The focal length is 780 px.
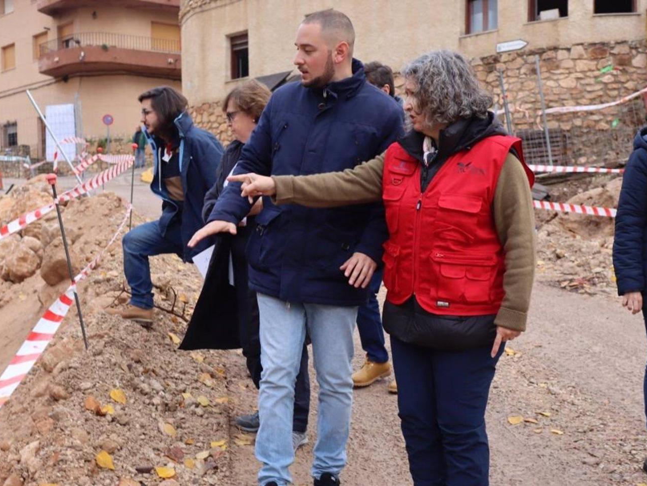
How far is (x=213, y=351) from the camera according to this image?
19.2 ft

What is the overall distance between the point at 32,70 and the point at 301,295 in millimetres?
37592

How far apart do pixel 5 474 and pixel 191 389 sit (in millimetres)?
1297

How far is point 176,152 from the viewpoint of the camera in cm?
522

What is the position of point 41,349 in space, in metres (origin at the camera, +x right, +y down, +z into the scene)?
(-1.72, 0.65, 4.74)

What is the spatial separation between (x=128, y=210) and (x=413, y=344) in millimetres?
6851

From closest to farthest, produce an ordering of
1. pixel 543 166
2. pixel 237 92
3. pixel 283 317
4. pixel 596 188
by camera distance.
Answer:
pixel 283 317 → pixel 237 92 → pixel 543 166 → pixel 596 188

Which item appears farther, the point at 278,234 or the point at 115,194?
the point at 115,194

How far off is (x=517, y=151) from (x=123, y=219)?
6.77 meters

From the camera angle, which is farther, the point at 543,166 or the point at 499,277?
the point at 543,166

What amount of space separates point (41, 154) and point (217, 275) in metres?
30.8

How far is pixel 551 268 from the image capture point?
32.2 ft

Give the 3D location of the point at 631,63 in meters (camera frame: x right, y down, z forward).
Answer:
(6.40, -3.73, 16.32)

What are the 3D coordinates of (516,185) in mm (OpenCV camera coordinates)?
(692, -205, 2806)

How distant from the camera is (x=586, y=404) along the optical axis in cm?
518

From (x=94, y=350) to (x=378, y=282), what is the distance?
6.88 feet

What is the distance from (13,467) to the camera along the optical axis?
3954 mm

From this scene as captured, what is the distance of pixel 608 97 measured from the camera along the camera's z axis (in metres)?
16.3

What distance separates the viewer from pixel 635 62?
53.5 feet

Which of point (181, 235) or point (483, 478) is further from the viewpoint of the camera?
point (181, 235)

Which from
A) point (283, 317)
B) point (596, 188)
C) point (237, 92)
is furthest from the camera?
point (596, 188)

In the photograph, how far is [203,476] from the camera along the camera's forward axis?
153 inches

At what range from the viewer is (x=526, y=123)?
15737 mm
